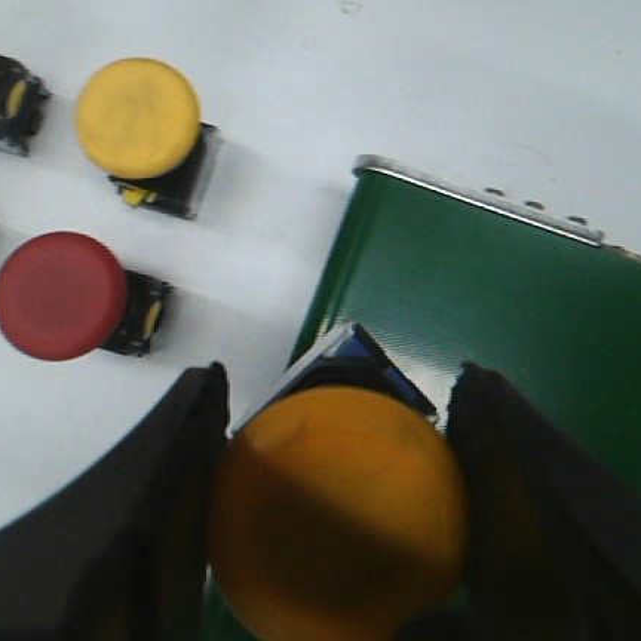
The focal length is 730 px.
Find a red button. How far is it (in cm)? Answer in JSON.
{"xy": [61, 291], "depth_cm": 21.6}
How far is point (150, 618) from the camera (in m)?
0.08
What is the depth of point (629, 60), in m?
0.32
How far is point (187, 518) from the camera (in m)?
0.10
